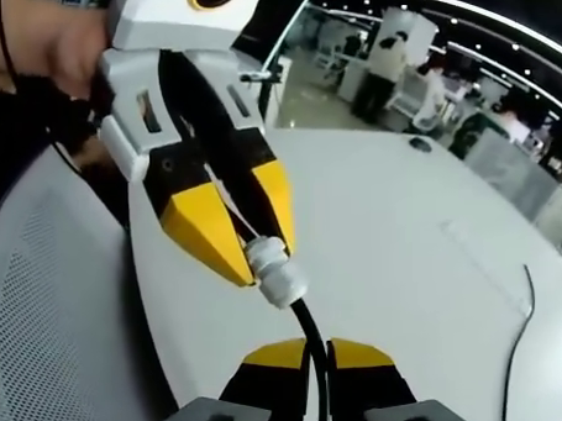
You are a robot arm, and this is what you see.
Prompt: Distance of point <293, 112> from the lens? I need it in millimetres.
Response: 2972 millimetres

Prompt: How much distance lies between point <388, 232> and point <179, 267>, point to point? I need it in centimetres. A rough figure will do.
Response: 35 centimetres

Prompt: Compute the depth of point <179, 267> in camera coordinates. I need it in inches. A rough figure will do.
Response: 12 inches

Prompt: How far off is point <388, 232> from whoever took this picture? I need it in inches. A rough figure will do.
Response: 18 inches

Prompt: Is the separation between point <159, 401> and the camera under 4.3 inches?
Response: no

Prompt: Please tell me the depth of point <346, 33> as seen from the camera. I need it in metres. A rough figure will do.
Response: 4.19 metres

